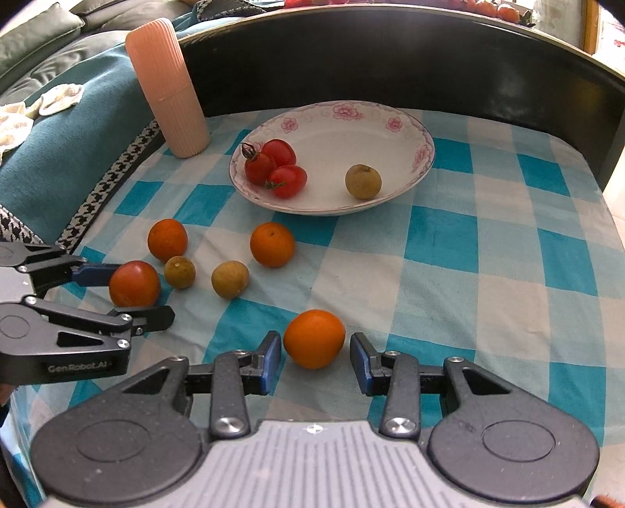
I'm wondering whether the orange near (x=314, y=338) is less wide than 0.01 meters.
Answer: no
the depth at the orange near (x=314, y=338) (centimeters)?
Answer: 13.0
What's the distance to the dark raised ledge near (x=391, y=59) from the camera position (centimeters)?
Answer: 24.6
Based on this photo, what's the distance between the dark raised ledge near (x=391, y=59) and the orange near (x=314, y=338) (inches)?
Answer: 11.7
